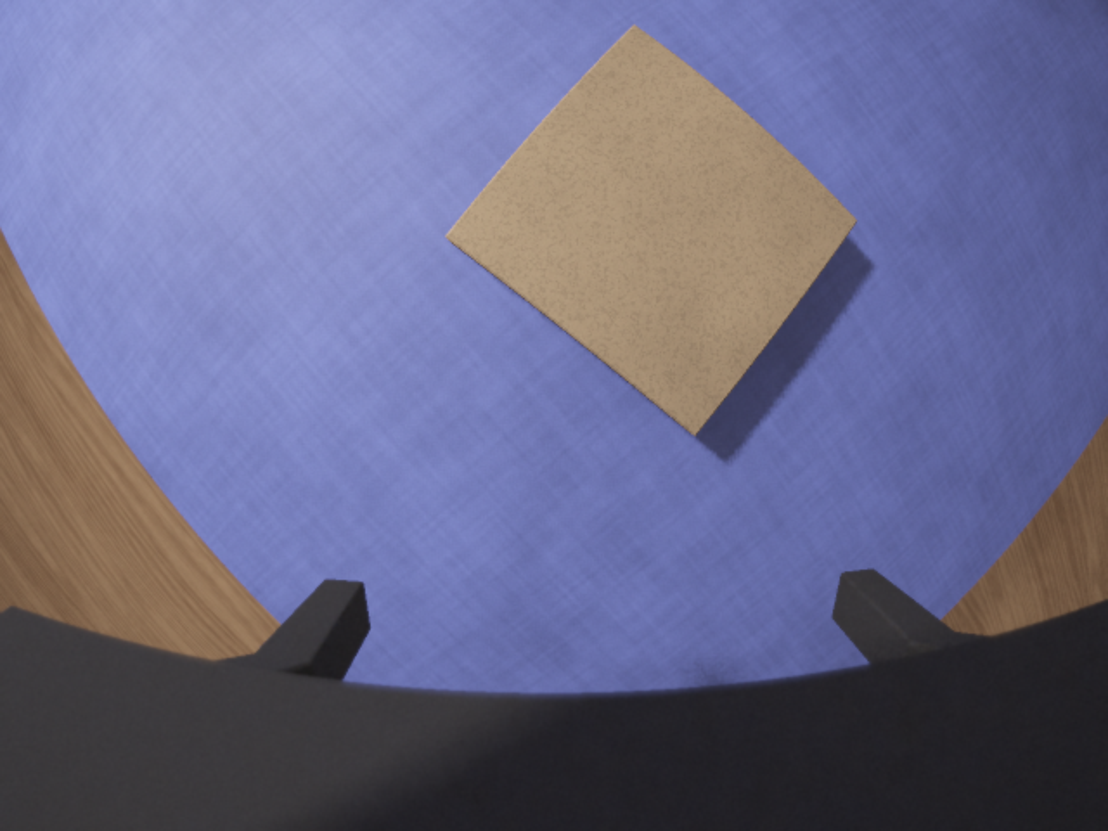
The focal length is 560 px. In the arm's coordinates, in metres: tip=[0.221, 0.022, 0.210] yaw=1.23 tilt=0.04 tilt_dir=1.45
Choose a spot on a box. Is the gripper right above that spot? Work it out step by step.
Box: pixel (657, 227)
Where the gripper would land: (563, 439)
Error right in the image ≈ 0.032 m
Error up in the image ≈ 0.081 m
Image right, in the arm's axes = (cos(yaw), sin(yaw)) = (cos(1.23), sin(1.23)) = (0.334, 0.942)
Image up, in the arm's axes = (-sin(yaw), cos(yaw)) = (-0.942, 0.334)
Move = error right · image right + error up · image up = 0.032 · (0.334, 0.942) + 0.081 · (-0.942, 0.334) = (-0.066, 0.057) m
Target = tip + move = (0.221, 0.022) + (-0.066, 0.057) = (0.155, 0.079) m
Length of the move = √((-0.066)² + 0.057²) = 0.087 m
Lined up (within 0.02 m)? 0.087 ≥ 0.02, so no
